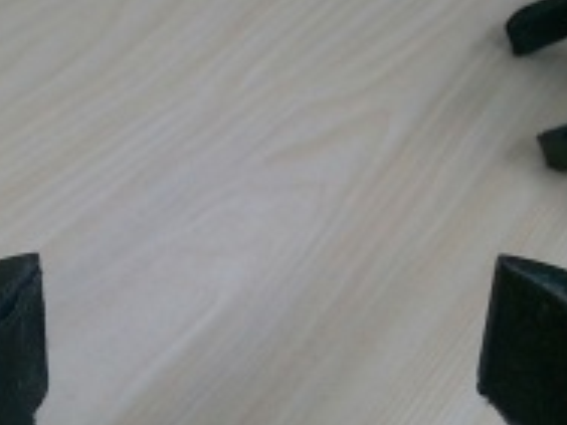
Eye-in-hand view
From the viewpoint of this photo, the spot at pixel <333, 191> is 27.5 cm away.
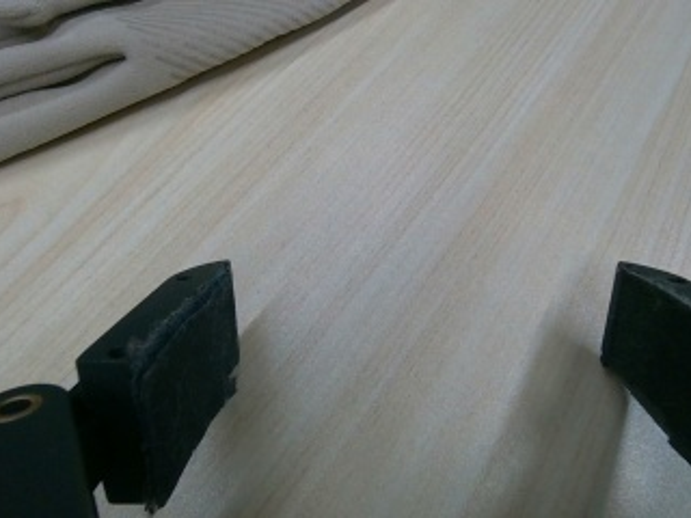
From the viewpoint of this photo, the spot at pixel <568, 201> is 12.0 cm away.
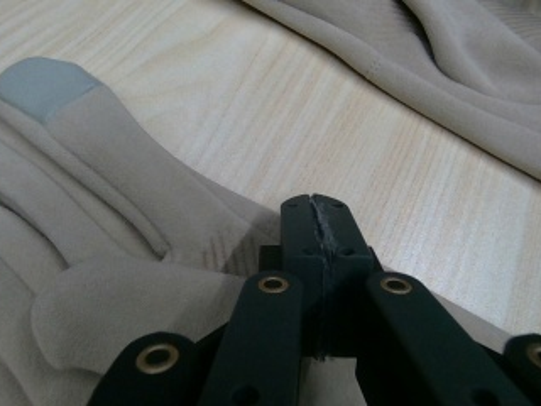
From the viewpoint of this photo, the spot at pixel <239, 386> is 4.9 cm away.
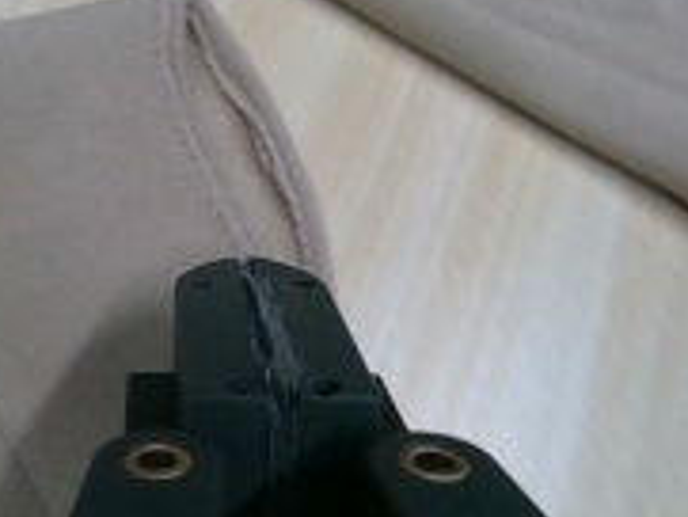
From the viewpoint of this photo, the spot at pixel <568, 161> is 16.3 cm away.
